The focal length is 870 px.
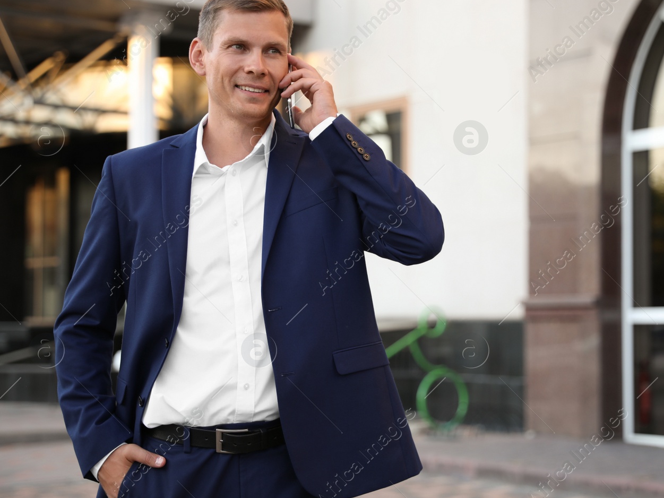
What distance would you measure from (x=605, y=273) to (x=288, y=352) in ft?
22.8

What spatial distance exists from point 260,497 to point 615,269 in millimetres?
7059

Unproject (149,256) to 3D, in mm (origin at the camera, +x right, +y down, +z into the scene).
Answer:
(-466, 20, 2250)

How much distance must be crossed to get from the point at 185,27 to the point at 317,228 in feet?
33.2

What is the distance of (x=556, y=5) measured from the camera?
8805 millimetres

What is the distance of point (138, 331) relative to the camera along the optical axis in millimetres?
2209

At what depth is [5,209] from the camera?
62.4 ft

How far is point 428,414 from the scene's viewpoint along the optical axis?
9835mm

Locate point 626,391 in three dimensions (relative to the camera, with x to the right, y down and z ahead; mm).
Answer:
(2885, 1394, 8466)

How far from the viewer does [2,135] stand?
17.4 meters

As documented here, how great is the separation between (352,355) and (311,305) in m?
0.16

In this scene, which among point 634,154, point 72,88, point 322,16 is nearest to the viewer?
point 634,154

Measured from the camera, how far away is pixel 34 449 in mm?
9562

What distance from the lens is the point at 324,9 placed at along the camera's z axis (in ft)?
39.0

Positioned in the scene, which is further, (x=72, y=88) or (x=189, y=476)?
(x=72, y=88)

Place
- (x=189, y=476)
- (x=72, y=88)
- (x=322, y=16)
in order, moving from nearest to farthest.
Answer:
(x=189, y=476) < (x=322, y=16) < (x=72, y=88)

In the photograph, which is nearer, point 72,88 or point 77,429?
point 77,429

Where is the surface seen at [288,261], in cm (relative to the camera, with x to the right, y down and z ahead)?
(-11, 3, 218)

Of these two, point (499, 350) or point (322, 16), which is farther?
point (322, 16)

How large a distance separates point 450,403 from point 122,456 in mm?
7955

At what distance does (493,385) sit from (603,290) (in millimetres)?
1666

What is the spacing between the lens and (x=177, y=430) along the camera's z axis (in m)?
2.18

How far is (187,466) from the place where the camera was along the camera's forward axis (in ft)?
6.97
